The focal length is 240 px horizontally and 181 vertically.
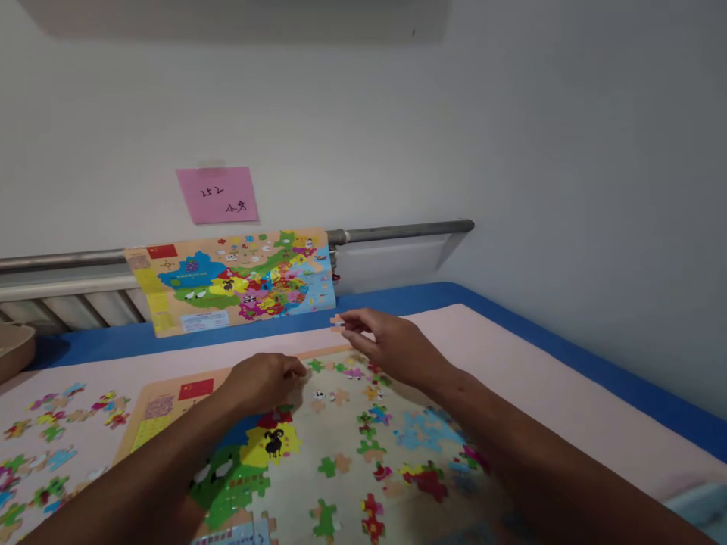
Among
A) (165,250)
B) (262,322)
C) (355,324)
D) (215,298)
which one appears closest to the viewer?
(355,324)

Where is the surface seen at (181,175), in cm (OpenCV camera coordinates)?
(-35.3, -25.9, 40.0)

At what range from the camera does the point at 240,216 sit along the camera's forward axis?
492 mm

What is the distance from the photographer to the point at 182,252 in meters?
0.419

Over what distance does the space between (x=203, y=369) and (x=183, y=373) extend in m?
0.035

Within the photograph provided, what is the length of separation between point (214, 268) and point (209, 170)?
0.264 m

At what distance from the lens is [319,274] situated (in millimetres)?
564

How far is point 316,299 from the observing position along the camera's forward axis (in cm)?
58.2

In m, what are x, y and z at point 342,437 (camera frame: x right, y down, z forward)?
(-0.027, 0.282, 0.307)

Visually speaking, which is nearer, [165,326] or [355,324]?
[355,324]

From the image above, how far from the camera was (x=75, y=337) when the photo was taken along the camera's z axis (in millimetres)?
401

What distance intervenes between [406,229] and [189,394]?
0.627 m

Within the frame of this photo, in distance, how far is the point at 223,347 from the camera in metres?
0.430

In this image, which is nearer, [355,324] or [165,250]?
[355,324]

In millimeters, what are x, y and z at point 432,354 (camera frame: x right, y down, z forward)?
(72, 120, 292)

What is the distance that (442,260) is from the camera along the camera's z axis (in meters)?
0.831

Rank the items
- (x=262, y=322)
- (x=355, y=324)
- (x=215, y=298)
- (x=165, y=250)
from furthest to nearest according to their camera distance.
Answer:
(x=262, y=322) > (x=215, y=298) > (x=165, y=250) > (x=355, y=324)

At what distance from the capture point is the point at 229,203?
465 millimetres

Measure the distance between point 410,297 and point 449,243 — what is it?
0.255 m

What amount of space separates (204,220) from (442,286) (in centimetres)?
63.8

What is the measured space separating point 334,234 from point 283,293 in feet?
0.712

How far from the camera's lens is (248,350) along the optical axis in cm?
42.8
